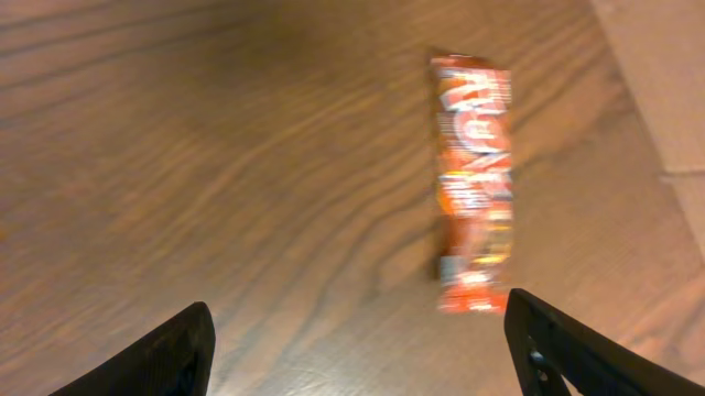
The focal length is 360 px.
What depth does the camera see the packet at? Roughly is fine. Somewhere near 262 millimeters.
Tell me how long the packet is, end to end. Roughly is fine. That's around 187 millimeters.
